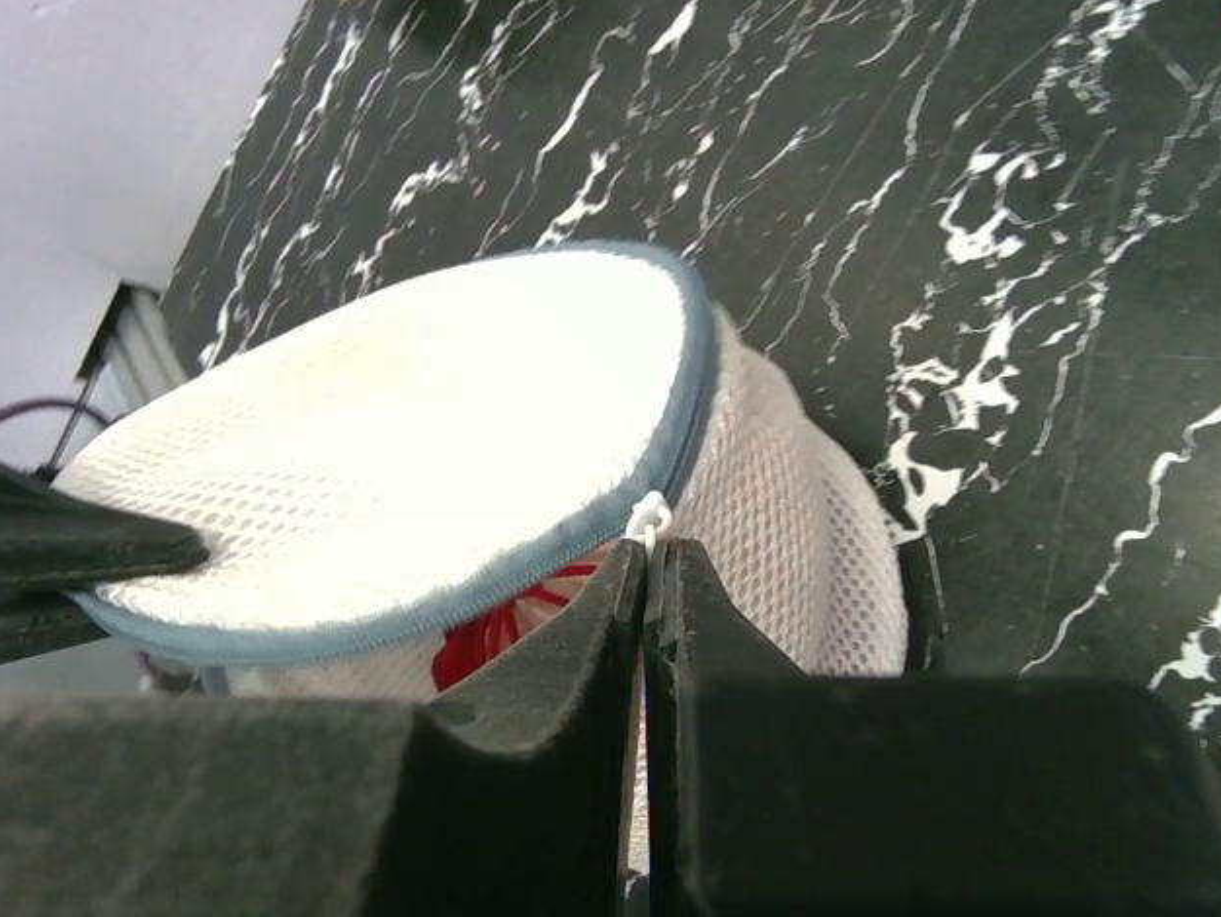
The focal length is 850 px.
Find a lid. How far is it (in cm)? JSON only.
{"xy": [406, 457], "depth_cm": 16.7}
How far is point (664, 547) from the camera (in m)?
0.14
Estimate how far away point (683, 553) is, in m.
0.13
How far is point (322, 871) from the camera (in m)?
0.03
